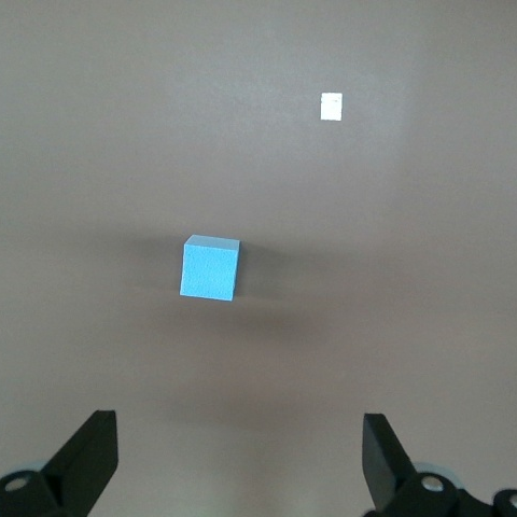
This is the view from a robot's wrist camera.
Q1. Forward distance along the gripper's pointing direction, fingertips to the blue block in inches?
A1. 12

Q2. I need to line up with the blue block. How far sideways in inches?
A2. 2 left

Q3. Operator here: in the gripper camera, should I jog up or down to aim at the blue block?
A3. up

